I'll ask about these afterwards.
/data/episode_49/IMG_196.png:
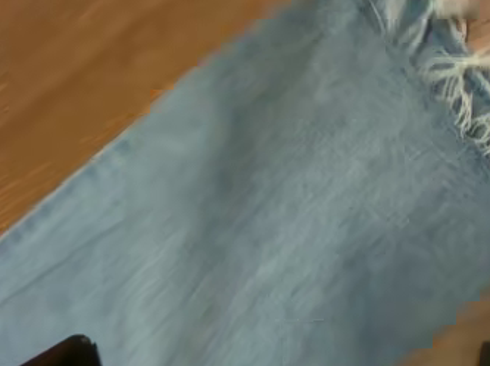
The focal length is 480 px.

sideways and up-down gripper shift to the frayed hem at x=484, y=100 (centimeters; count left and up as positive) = (-7.4, +2.6)
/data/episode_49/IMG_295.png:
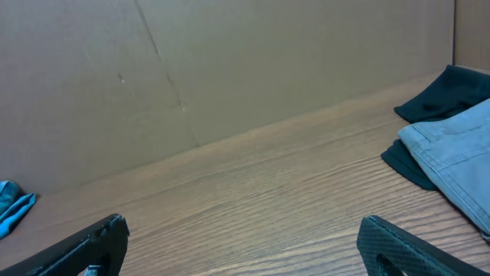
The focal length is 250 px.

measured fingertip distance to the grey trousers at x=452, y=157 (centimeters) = 34.1
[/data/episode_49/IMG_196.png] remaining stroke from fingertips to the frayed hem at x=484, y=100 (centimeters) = 10.7
